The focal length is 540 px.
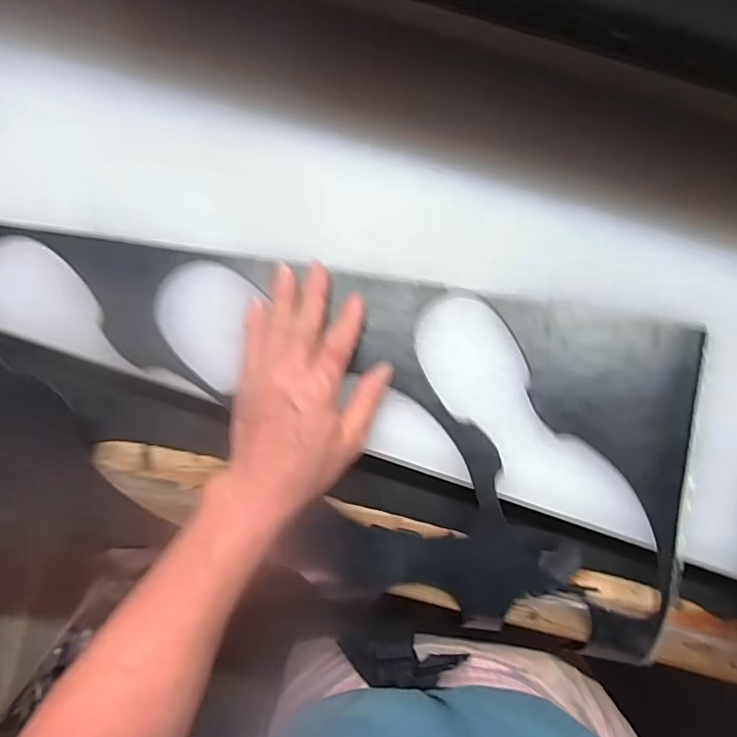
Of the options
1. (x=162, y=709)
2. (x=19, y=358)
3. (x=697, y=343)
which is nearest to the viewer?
(x=162, y=709)

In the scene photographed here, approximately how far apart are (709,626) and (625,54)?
0.472m

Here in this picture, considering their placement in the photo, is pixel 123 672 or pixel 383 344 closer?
pixel 123 672

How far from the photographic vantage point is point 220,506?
0.372 m

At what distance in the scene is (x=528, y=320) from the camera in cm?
42.0

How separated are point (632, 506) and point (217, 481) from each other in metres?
0.312

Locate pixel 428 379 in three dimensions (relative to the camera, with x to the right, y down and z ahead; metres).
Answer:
(0.050, 0.011, 0.424)

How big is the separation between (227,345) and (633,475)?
1.096 feet

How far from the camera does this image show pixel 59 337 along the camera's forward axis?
0.449 metres

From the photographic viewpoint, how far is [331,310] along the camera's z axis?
42.2cm

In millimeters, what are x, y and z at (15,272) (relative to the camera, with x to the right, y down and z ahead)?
(-248, -63, 456)

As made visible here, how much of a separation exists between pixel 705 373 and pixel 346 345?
287 mm

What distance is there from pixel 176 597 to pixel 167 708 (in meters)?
0.067

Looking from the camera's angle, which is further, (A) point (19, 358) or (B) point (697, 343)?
(A) point (19, 358)

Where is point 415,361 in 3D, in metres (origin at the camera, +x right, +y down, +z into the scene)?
(0.040, -0.003, 0.427)

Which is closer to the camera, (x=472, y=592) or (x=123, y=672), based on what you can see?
(x=123, y=672)

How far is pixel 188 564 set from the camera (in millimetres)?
356

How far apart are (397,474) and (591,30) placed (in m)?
0.374

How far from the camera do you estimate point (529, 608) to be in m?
0.407

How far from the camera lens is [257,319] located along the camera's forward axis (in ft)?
1.414

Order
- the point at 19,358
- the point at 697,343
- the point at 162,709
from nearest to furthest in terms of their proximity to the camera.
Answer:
the point at 162,709 < the point at 697,343 < the point at 19,358

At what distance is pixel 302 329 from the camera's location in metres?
0.407

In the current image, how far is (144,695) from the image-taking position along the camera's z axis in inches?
12.84
